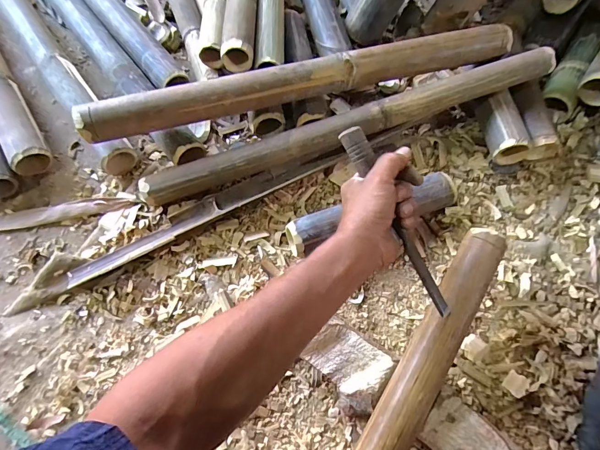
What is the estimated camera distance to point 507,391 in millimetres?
487

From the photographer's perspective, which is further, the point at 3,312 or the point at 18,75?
the point at 18,75

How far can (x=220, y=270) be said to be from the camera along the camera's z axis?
1.736 ft

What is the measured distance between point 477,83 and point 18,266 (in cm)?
73.6

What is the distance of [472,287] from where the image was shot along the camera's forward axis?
0.44 metres

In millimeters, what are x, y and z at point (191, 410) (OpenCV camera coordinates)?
(-78, 133, 260)

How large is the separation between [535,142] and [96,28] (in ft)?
2.49

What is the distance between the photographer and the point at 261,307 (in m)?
0.31

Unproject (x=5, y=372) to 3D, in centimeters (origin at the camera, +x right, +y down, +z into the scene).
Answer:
(-39.2, 19.6, 48.0)

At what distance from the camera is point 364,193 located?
370mm

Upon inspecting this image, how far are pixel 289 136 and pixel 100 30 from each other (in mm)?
410

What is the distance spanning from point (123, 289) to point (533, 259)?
613 millimetres

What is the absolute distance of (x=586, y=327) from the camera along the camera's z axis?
20.40 inches

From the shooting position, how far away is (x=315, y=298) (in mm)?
323

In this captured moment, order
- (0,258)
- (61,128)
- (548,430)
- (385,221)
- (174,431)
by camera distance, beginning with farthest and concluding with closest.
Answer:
1. (61,128)
2. (0,258)
3. (548,430)
4. (385,221)
5. (174,431)

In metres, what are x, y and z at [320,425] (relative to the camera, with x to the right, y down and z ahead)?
(0.027, 0.264, 0.476)

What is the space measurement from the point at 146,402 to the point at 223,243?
318mm

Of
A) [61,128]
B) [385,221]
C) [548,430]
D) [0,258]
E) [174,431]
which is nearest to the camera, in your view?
[174,431]

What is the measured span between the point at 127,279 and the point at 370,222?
1.205 feet

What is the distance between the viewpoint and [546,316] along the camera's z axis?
1.712ft

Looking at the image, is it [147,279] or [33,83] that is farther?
[33,83]

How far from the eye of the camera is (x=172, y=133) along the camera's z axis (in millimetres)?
553
